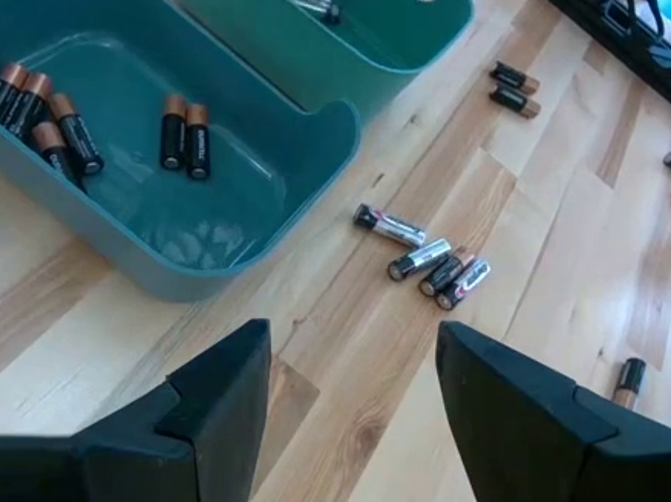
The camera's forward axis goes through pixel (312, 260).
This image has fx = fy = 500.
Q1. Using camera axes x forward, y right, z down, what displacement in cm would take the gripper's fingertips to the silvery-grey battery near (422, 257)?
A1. [22.0, 6.3, -2.1]

